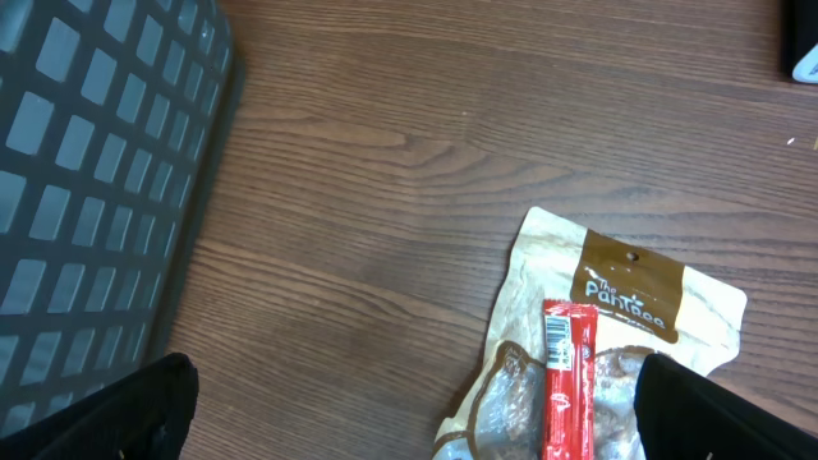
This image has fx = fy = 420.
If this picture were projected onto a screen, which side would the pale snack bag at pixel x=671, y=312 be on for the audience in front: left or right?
right
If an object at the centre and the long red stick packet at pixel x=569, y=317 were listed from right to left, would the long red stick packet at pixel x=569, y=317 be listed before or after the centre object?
before
